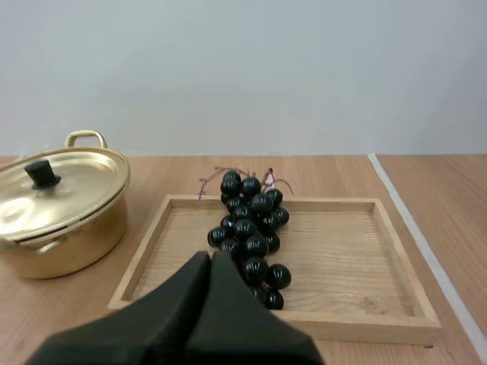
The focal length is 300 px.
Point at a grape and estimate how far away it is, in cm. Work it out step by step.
Position in the image: (249, 232)
Edges: (234, 234), (253, 223)
Size in the image = √((253 − 234)² + (234 − 223)²) = 22 px
Actual size ≈ 2.0 cm
Depth = focal length × actual size ÷ size in the image = 300 × 2.0 ÷ 22 = 27.3 cm
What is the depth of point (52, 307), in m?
0.27
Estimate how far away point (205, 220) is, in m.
0.35
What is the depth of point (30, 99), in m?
0.47
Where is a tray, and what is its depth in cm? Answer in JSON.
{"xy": [342, 251], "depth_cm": 30.1}
